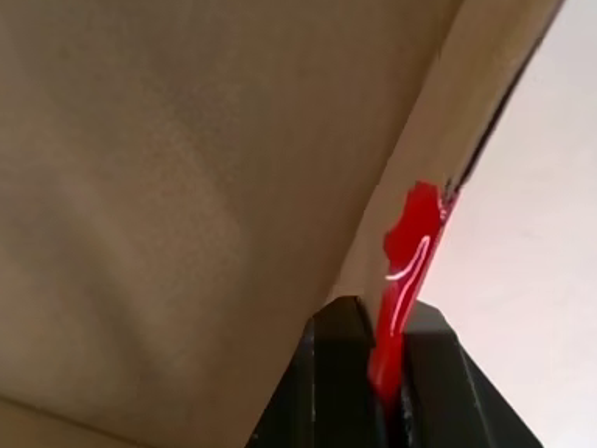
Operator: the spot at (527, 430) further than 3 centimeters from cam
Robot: yep
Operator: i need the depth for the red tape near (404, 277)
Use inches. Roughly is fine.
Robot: Estimated at 3 inches.
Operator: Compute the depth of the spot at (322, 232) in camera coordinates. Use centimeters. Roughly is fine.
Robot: I'd estimate 14 centimeters.
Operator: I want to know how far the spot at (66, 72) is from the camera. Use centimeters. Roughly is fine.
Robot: 14 centimeters, roughly.
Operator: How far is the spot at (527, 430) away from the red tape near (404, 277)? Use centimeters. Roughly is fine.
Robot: Looks like 2 centimeters.
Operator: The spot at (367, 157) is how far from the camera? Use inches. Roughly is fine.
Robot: Its depth is about 5 inches.
